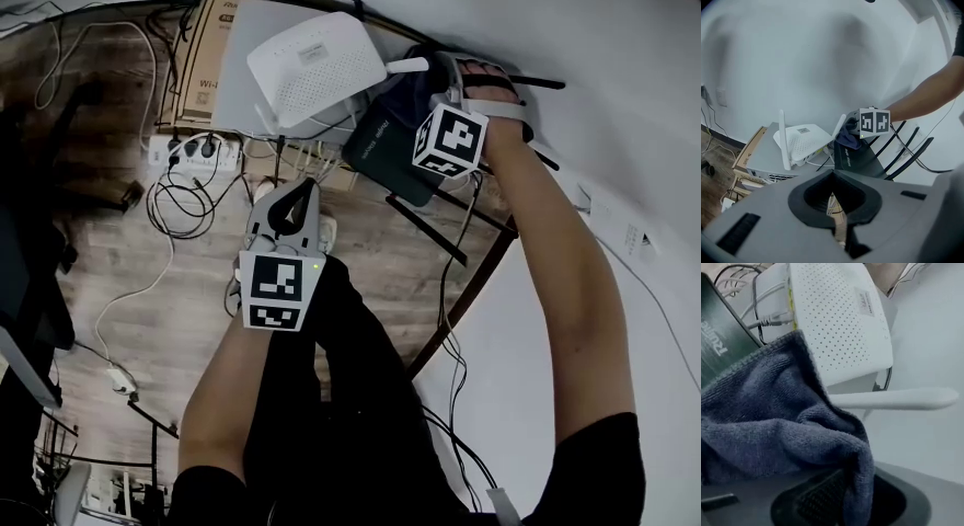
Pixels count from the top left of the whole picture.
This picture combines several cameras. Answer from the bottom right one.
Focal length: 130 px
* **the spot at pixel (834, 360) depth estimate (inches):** 4.7
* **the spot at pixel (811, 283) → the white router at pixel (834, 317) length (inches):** 1.8
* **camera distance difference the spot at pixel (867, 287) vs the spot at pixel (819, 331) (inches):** 1.0
